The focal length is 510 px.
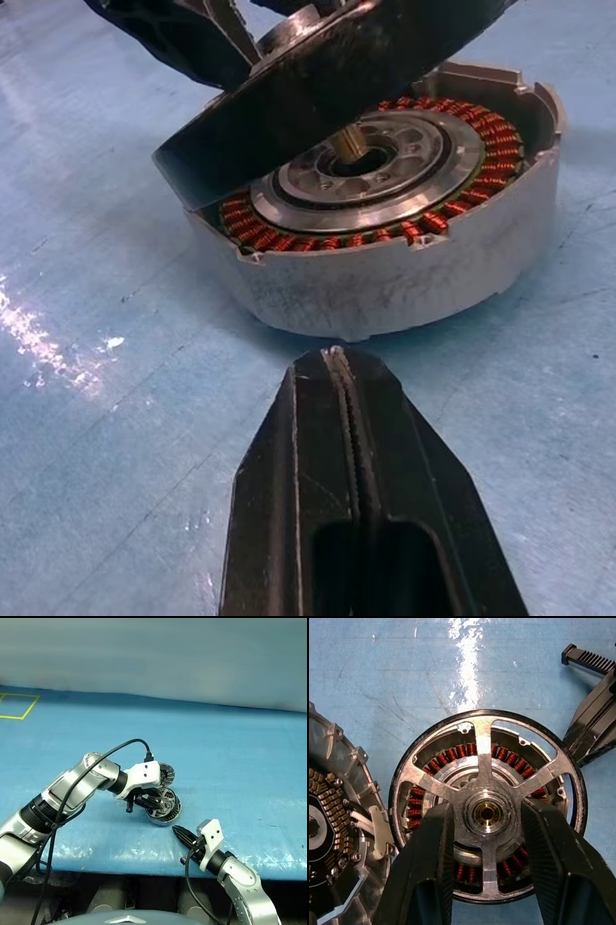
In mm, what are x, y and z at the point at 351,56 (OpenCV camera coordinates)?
(8, -46, 94)

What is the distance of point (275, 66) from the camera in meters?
0.098

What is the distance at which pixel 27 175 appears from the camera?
0.265 metres

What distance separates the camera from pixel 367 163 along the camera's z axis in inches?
5.45

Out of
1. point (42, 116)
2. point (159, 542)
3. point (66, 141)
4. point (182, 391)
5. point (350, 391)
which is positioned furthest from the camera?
point (42, 116)

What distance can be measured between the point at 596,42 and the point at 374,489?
0.747 feet

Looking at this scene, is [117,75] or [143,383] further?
[117,75]

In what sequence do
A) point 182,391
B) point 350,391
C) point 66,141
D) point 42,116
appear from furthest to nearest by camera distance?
point 42,116 → point 66,141 → point 182,391 → point 350,391

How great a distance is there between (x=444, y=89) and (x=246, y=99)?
8.3 centimetres

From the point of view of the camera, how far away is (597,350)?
0.117 meters

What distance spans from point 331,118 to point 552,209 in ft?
0.182

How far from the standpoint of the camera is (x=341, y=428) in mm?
72

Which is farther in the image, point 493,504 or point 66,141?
point 66,141

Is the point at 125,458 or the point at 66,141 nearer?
the point at 125,458

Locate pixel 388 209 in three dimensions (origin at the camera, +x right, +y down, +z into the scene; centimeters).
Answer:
(1.9, -2.3, 12.2)

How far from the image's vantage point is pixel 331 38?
0.093 meters

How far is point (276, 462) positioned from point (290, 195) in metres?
0.084

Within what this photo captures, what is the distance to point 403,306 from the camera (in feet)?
0.385

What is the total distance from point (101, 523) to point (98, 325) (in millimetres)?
70

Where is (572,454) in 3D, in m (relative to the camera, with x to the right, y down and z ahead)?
(0.052, 0.029, 0.103)

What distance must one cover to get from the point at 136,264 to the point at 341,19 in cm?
11.9

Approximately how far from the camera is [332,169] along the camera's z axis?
0.140m

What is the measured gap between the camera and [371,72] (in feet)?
0.314
